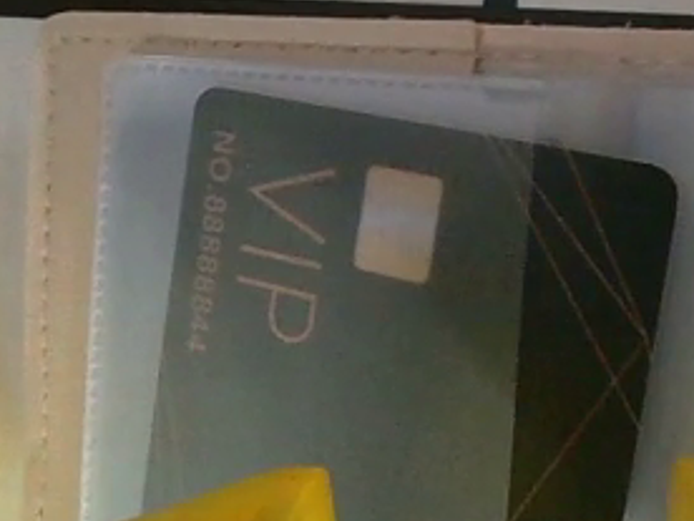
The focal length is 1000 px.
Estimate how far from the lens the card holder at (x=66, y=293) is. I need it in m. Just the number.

0.137

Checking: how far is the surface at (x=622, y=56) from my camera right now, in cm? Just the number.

9.5

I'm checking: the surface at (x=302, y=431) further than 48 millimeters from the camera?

yes

